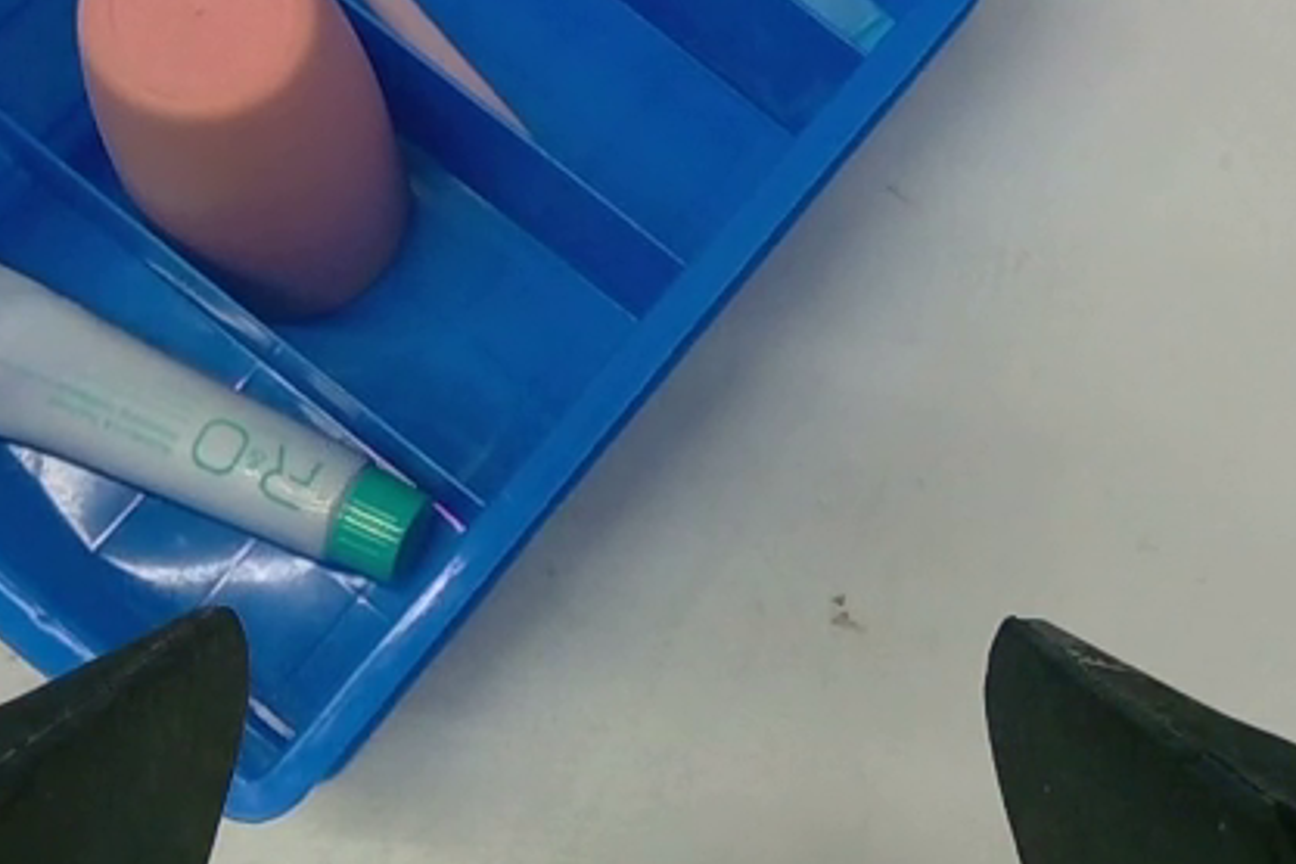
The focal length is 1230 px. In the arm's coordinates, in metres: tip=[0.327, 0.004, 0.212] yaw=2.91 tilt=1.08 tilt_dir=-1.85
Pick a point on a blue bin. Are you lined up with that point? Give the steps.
Blue bin: pixel (688, 104)
Where the gripper would land, going straight down: (556, 707)
Error right in the image ~ 0.038 m
Error up in the image ~ 0.190 m
Image right, in the arm's axes = (cos(yaw), sin(yaw)) = (cos(2.91), sin(2.91)) = (-0.973, 0.230)
Image up, in the arm's axes = (-sin(yaw), cos(yaw)) = (-0.230, -0.973)
Move = error right * image right + error up * image up = 0.038 * (-0.973, 0.230) + 0.190 * (-0.230, -0.973) = (-0.081, -0.176) m
New position = tip + move = (0.327, 0.004) + (-0.081, -0.176) = (0.246, -0.172) m
Length of the move = sqrt((-0.081)**2 + (-0.176)**2) = 0.194 m
Lined up (within 0.02 m)? 0.194 >= 0.02, so no
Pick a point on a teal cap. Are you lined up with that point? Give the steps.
Teal cap: pixel (377, 533)
Where the gripper would land, going straight down: (556, 707)
Error right in the image ~ -0.049 m
Error up in the image ~ 0.044 m
Image right, in the arm's axes = (cos(yaw), sin(yaw)) = (cos(2.91), sin(2.91)) = (-0.973, 0.230)
Image up, in the arm's axes = (-sin(yaw), cos(yaw)) = (-0.230, -0.973)
Move = error right * image right + error up * image up = -0.049 * (-0.973, 0.230) + 0.044 * (-0.230, -0.973) = (0.038, -0.054) m
New position = tip + move = (0.327, 0.004) + (0.038, -0.054) = (0.365, -0.050) m
Length of the move = sqrt(0.038**2 + (-0.054)**2) = 0.066 m
Lined up (within 0.02 m)? 0.066 >= 0.02, so no
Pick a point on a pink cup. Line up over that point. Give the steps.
Pink cup: pixel (240, 107)
Where the gripper would land, going straight down: (556, 707)
Error right in the image ~ -0.075 m
Error up in the image ~ 0.126 m
Image right, in the arm's axes = (cos(yaw), sin(yaw)) = (cos(2.91), sin(2.91)) = (-0.973, 0.230)
Image up, in the arm's axes = (-sin(yaw), cos(yaw)) = (-0.230, -0.973)
Move = error right * image right + error up * image up = -0.075 * (-0.973, 0.230) + 0.126 * (-0.230, -0.973) = (0.044, -0.140) m
New position = tip + move = (0.327, 0.004) + (0.044, -0.140) = (0.371, -0.136) m
Length of the move = sqrt(0.044**2 + (-0.140)**2) = 0.147 m
Already lined up (within 0.02 m)? 0.147 >= 0.02, so no
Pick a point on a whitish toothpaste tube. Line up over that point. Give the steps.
Whitish toothpaste tube: pixel (4, 355)
Where the gripper would land, going straight down: (556, 707)
Error right in the image ~ -0.157 m
Error up in the image ~ 0.095 m
Image right, in the arm's axes = (cos(yaw), sin(yaw)) = (cos(2.91), sin(2.91)) = (-0.973, 0.230)
Image up, in the arm's axes = (-sin(yaw), cos(yaw)) = (-0.230, -0.973)
Move = error right * image right + error up * image up = -0.157 * (-0.973, 0.230) + 0.095 * (-0.230, -0.973) = (0.131, -0.129) m
New position = tip + move = (0.327, 0.004) + (0.131, -0.129) = (0.458, -0.125) m
Length of the move = sqrt(0.131**2 + (-0.129)**2) = 0.184 m
Already lined up (within 0.02 m)? 0.184 >= 0.02, so no
